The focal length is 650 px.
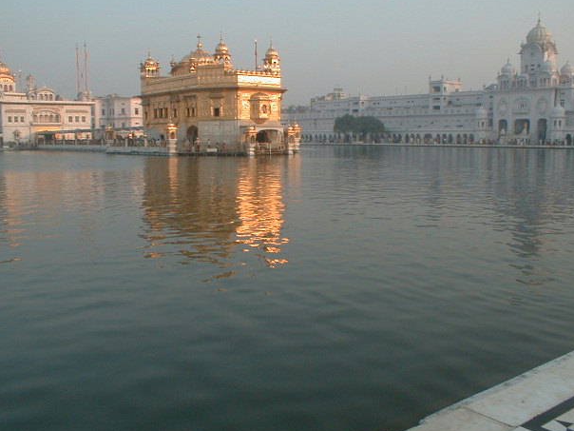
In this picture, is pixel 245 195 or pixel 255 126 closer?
pixel 245 195

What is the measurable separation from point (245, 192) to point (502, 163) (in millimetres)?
30333

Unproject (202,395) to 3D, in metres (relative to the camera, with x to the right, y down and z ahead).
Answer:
(-0.78, 1.66, 5.98)

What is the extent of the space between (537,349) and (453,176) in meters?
26.9

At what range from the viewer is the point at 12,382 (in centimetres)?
627

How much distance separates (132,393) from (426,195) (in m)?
18.0

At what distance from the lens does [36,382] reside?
6255 mm

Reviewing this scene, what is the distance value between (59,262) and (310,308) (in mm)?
5175

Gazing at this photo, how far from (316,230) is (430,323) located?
22.6ft

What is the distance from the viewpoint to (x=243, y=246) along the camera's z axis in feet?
41.6

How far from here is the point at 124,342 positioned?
734 centimetres

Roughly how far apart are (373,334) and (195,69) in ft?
182

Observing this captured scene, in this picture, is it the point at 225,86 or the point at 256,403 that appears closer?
the point at 256,403

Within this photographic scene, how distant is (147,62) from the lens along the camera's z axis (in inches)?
2678

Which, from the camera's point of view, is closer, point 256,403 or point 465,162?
point 256,403

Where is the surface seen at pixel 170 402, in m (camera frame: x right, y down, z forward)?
(-1.05, 1.69, 5.83)

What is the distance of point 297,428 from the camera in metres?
5.36

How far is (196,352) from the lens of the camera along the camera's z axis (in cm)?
701

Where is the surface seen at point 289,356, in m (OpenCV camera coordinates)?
(0.03, 1.50, 6.89)

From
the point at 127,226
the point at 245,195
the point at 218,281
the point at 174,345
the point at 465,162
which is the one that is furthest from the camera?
the point at 465,162

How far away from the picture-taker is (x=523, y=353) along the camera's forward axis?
693 cm

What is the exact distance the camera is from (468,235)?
1405 centimetres

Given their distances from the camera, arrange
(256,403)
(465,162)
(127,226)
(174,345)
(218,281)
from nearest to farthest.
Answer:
(256,403) < (174,345) < (218,281) < (127,226) < (465,162)
